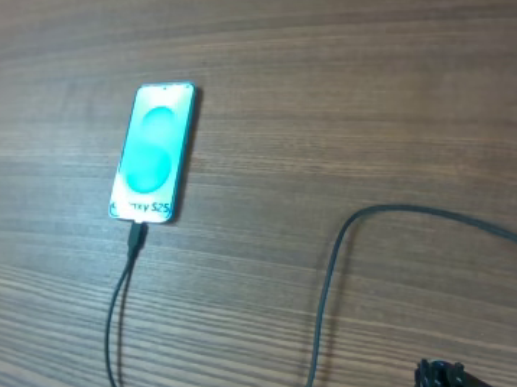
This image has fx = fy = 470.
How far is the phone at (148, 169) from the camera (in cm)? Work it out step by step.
Physical size ~ 14.7 cm
Endpoints: (139, 221), (165, 83)
Size in the image = sqrt((165 - 139)**2 + (221 - 83)**2) = 140 px
Depth = focal length * physical size / size in the image = 470 * 14.7 / 140 = 49.4 cm
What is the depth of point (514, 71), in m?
0.373
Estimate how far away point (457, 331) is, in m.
0.335
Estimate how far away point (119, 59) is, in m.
0.530
